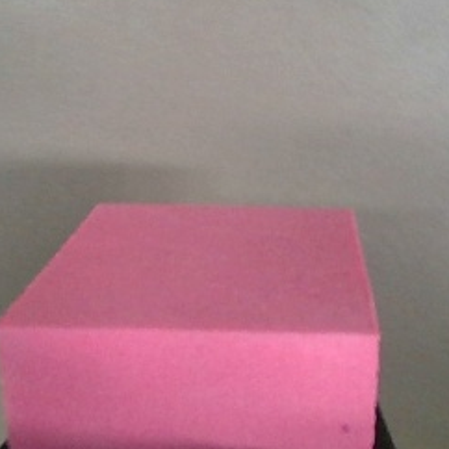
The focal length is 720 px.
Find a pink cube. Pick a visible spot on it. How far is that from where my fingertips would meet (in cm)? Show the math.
Where the fingertips would meet: at (209, 448), depth ~ 16.4 cm
Pink cube: at (188, 355), depth ~ 10.6 cm
Ahead = object depth - fingertip depth = 10.6 - 16.4 = -5.8 cm
Right of the fingertips ~ 0.1 cm
Down from the fingertips ~ -3.6 cm
Distance = sqrt(ahead**2 + right**2 + down**2) = sqrt((-5.8)**2 + 0.1**2 + (-3.6)**2) = 6.8 cm
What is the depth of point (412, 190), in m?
0.251
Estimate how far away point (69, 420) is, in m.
0.111
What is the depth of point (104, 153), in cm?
23.9
